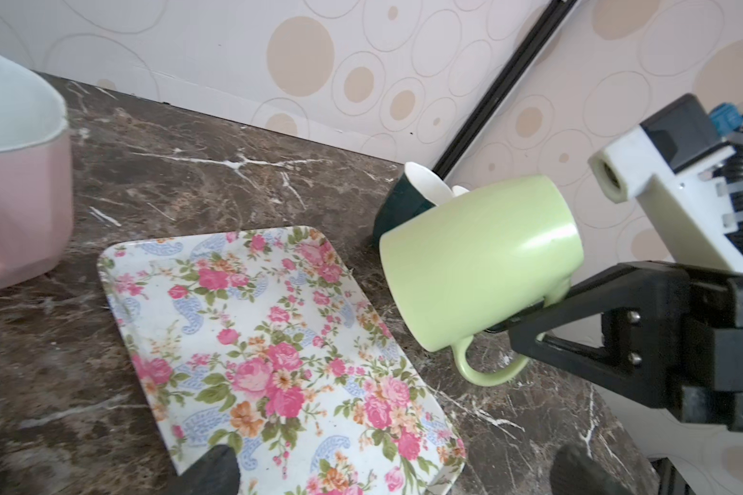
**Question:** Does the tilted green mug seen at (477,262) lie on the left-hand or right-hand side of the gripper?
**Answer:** Easy: right.

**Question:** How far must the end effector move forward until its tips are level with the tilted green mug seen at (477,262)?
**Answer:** Approx. 10.3 cm.

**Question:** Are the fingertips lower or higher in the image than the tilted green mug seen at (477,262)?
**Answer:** The fingertips are lower in the image.

